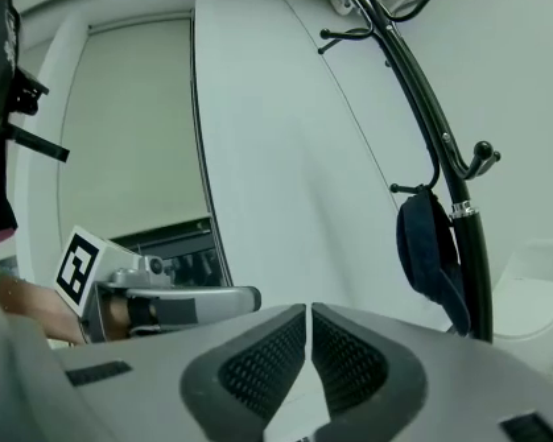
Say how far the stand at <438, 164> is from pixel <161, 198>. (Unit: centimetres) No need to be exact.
103 cm
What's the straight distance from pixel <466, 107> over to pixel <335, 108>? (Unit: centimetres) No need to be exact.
97 cm
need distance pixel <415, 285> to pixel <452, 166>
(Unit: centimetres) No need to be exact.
25 cm
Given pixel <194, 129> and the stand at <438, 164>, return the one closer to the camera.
the stand at <438, 164>
